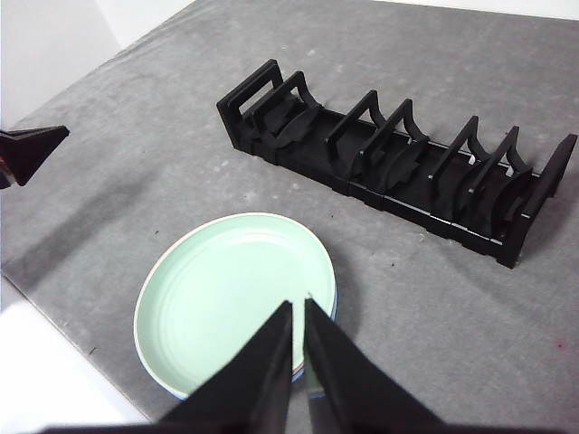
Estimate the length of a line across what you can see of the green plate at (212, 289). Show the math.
True size: about 19.9 cm
Opposite edges: (134, 321), (334, 280)
Apparent size = sqrt((334 - 134)^2 + (321 - 280)^2) = 204 px
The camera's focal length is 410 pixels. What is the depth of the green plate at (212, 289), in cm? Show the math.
Distance from the camera = focal length * true size / apparent size = 410 * 19.9 / 204 = 40.0 cm
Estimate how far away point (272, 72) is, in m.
0.591
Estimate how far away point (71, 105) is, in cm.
79.6
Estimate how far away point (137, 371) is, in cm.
41.0
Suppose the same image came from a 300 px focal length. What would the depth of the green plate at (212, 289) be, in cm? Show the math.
Distance from the camera = focal length * true size / apparent size = 300 * 19.9 / 204 = 29.3 cm
